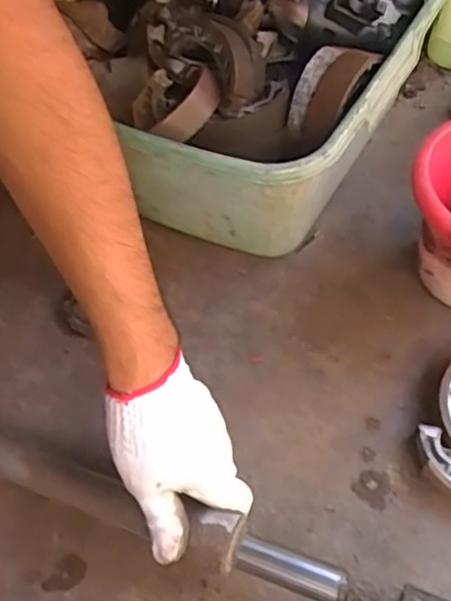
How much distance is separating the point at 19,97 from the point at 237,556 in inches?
12.87

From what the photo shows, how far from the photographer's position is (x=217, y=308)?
599 millimetres

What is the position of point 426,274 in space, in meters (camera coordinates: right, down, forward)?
(0.185, -0.024, 0.579)

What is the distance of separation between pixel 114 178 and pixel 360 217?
34.7cm

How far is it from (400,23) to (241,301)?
30.7cm

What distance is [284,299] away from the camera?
602 millimetres

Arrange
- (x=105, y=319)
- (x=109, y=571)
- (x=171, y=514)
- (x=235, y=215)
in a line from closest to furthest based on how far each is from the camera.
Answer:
(x=105, y=319) → (x=171, y=514) → (x=109, y=571) → (x=235, y=215)

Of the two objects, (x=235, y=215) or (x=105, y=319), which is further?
(x=235, y=215)

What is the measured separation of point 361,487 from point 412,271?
0.709 ft

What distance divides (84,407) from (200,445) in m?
0.15

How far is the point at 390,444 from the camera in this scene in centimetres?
52.5

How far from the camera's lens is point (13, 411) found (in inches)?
22.03

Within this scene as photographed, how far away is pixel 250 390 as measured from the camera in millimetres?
560

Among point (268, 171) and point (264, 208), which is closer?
point (268, 171)

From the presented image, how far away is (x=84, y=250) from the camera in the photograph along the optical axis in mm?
367

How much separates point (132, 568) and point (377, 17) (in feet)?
1.65

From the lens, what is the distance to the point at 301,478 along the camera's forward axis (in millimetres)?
514

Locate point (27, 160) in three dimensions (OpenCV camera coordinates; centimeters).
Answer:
(-10.9, -7.7, 34.2)

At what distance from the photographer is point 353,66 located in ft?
1.72

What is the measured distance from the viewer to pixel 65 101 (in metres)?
0.33

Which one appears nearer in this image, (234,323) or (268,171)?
(268,171)

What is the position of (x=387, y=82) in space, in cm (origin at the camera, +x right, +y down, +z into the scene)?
(13.9, -18.6, 52.5)

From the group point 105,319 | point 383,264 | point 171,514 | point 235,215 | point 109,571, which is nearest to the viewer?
point 105,319
